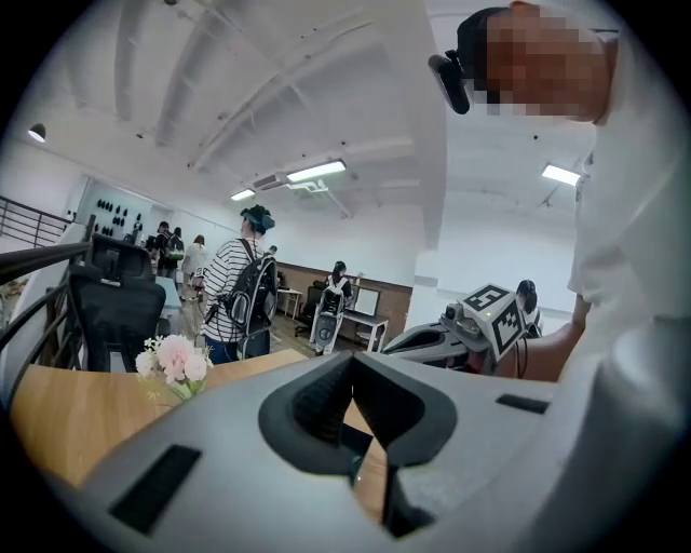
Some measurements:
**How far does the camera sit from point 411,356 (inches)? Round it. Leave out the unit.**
7

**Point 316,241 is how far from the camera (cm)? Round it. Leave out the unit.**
399

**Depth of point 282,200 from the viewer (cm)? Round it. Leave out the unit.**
416

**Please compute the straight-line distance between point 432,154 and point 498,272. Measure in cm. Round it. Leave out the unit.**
251

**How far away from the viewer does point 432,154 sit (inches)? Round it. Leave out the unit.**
34

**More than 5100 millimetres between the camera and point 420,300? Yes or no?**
no

